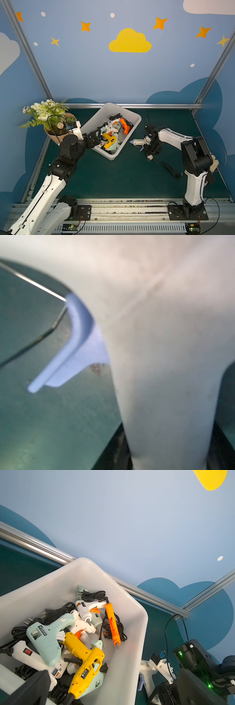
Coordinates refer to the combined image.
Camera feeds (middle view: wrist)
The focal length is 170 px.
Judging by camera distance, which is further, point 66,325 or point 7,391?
point 7,391

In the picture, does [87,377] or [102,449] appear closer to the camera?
[87,377]

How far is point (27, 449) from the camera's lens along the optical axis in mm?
149

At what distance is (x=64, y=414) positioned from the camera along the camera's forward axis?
0.12 m

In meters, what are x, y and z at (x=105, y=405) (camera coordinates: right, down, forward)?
(-0.005, 0.027, 0.103)

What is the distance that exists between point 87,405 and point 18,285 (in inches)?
2.54

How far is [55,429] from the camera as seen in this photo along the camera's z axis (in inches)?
5.04

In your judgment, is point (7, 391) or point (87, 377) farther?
point (7, 391)

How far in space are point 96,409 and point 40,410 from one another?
35mm

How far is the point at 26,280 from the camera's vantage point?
0.240ft

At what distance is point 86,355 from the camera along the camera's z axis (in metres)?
0.08

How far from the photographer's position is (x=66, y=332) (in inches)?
3.21

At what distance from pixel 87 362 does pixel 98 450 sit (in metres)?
0.07

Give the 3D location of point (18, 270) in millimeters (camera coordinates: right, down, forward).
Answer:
(-35, -29, 73)

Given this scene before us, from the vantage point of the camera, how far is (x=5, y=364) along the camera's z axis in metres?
0.10

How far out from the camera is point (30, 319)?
0.274 feet

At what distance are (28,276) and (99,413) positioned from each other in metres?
0.07
